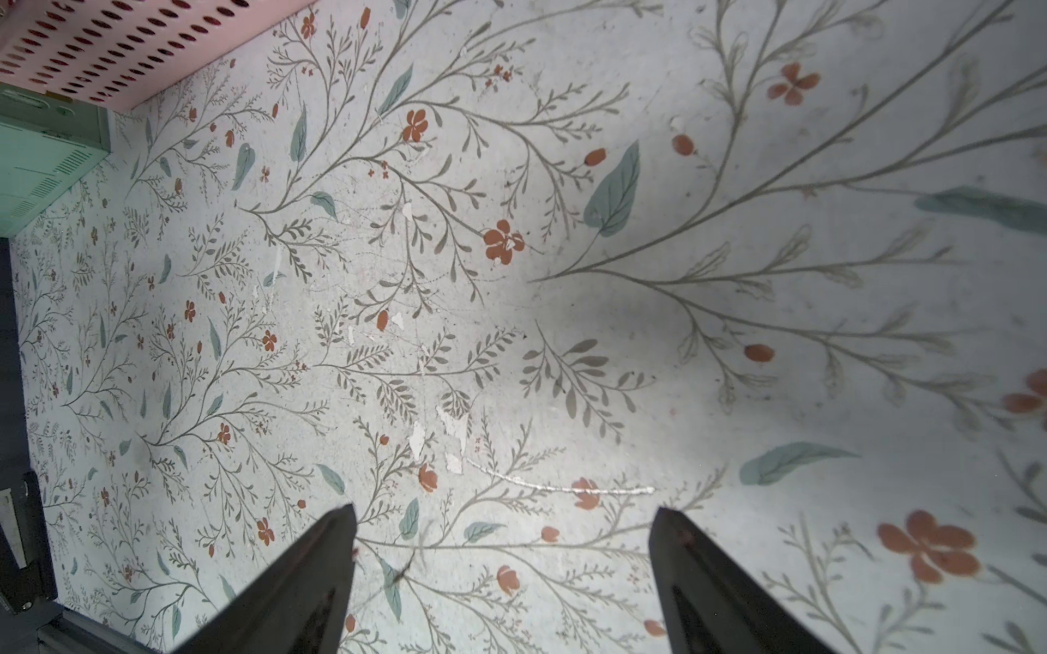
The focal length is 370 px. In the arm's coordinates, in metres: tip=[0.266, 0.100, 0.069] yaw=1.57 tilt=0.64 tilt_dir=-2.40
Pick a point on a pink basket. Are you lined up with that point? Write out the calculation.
Pink basket: at (103, 53)
Where the gripper would land if lowered vertically: (585, 452)
Gap right in the image ~ -0.356 m
Gap up in the image ~ 0.236 m
Image right, in the arm's axes = (cos(yaw), sin(yaw)) = (cos(1.57), sin(1.57)) = (0.001, 1.000)
Image up, in the arm's axes = (-sin(yaw), cos(yaw)) = (-1.000, 0.001)
Move = gap right * image right + gap up * image up = -0.356 * (0.001, 1.000) + 0.236 * (-1.000, 0.001) = (-0.236, -0.356) m
Goal = tip + move = (0.266, 0.100) + (-0.236, -0.356) = (0.030, -0.256) m
Distance to move = sqrt((-0.236)**2 + (-0.356)**2) = 0.427 m
Lined up (within 0.02 m)? 0.427 >= 0.02, so no
